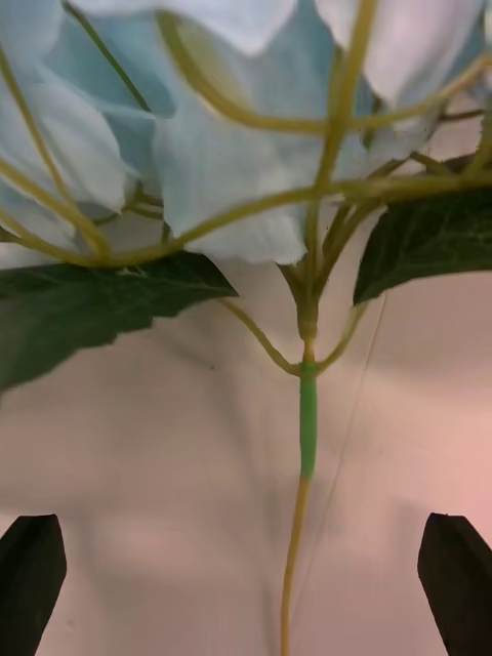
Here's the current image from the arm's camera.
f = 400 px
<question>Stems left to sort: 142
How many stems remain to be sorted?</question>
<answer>142 stems</answer>
<question>Is the distance from the camera to pixel (343, 580) smaller than the distance from the camera to pixel (38, 552)?</question>
<answer>no</answer>
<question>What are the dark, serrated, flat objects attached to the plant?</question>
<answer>Green leaves</answer>
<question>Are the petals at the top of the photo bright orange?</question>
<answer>No, the petals are pale blue and white.</answer>
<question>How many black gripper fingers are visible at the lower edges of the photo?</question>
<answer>There are two black gripper fingers visible.</answer>
<question>Distance of pixel (343, 580) relative to the stem at (305, 431)?</question>
<answer>5.7 centimeters</answer>
